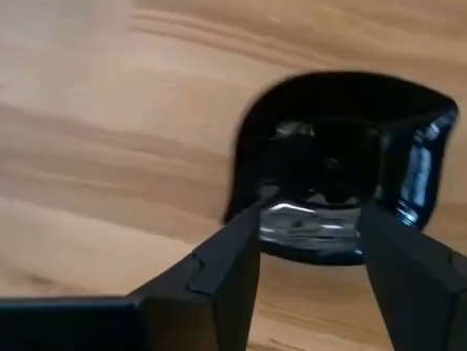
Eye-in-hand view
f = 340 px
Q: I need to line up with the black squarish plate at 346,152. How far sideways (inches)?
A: Right 0.7 in.
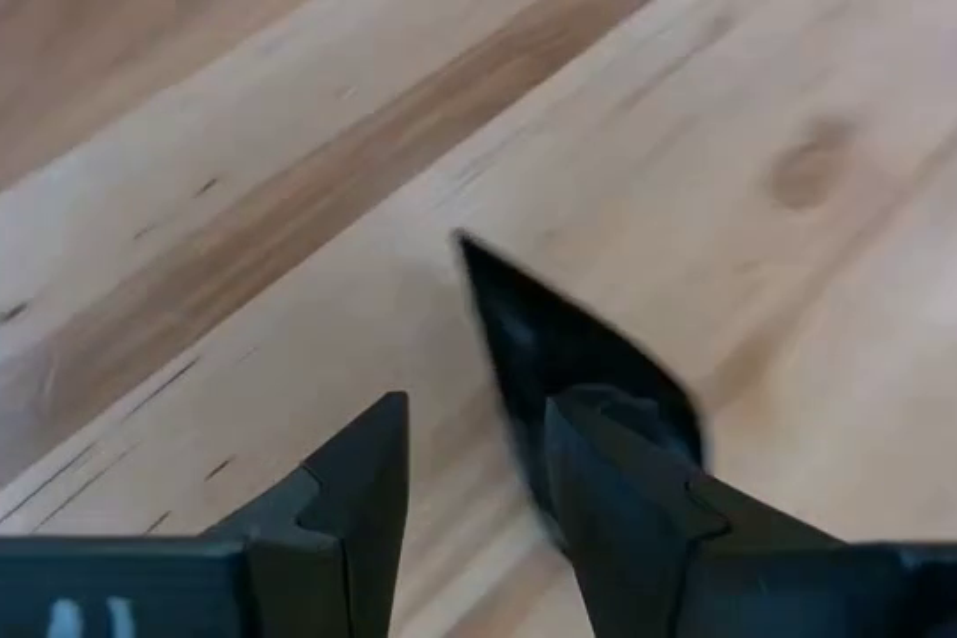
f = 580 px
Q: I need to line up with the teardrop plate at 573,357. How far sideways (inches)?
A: Right 0.8 in.
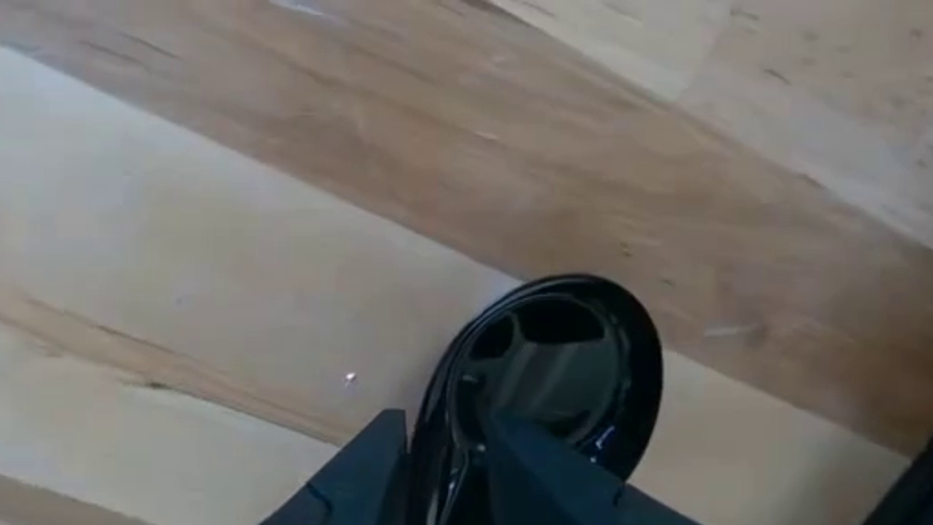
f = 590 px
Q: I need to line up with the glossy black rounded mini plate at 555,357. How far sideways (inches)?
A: Right 0.9 in.
